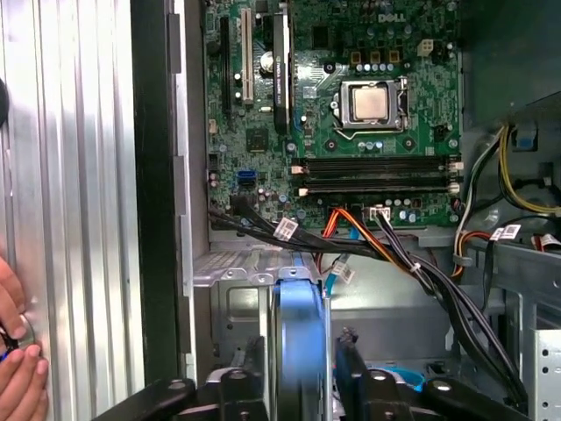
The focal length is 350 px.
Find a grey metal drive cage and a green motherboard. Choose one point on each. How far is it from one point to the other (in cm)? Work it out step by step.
Grey metal drive cage: at (237, 273), depth ≈ 19.9 cm
Green motherboard: at (319, 120), depth ≈ 33.4 cm
Difference across the image ≈ 13.9 cm
Depth difference = 33.4 - 19.9 = 13.5 cm
Straight-line distance = √(difference across the image² + depth difference²) = √(13.9² + 13.5²) = 19.4 cm
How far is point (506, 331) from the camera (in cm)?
34.1
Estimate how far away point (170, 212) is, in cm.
18.1
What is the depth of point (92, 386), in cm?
36.4
